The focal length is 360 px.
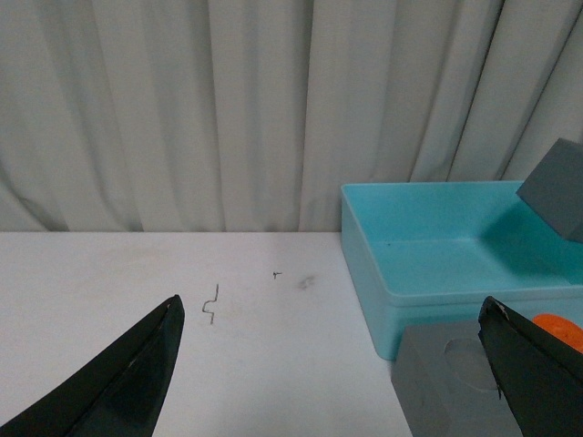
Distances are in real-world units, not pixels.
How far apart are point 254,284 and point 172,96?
26.8 cm

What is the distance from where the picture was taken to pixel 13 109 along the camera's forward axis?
47.3cm

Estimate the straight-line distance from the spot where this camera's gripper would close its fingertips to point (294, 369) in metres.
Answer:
0.309

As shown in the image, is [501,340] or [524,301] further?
[524,301]

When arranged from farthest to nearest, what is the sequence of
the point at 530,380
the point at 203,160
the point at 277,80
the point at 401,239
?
1. the point at 401,239
2. the point at 203,160
3. the point at 277,80
4. the point at 530,380

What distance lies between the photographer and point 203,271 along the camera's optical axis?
0.515 m

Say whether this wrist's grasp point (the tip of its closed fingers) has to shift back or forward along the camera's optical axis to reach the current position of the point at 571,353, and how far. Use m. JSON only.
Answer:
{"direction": "back", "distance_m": 0.025}

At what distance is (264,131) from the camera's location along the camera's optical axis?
497 mm

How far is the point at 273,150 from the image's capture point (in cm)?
51.5

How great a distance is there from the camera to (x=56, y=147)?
0.495 m

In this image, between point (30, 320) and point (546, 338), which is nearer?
point (546, 338)

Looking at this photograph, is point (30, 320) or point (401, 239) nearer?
point (30, 320)

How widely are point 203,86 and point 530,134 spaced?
462mm

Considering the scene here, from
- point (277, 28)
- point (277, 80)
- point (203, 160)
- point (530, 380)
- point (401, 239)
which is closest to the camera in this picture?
point (530, 380)

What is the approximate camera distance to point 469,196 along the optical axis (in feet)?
1.801

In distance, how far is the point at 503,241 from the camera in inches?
23.01

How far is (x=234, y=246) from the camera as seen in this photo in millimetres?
568

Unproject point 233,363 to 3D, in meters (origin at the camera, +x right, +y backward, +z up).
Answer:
(-0.061, -0.386, -0.149)

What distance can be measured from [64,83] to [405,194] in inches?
18.82

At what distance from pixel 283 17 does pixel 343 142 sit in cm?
17.3

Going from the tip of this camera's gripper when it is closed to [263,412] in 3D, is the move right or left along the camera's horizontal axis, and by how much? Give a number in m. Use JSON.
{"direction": "left", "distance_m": 0.035}

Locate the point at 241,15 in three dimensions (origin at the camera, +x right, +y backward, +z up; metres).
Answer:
(-0.056, -0.409, 0.236)

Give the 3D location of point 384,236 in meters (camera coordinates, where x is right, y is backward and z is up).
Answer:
(0.147, -0.570, -0.019)

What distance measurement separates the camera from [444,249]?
56.3cm

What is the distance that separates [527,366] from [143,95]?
1.585ft

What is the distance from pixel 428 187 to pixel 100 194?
492mm

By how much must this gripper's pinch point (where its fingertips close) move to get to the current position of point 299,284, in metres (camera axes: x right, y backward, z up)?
(0.002, -0.393, -0.061)
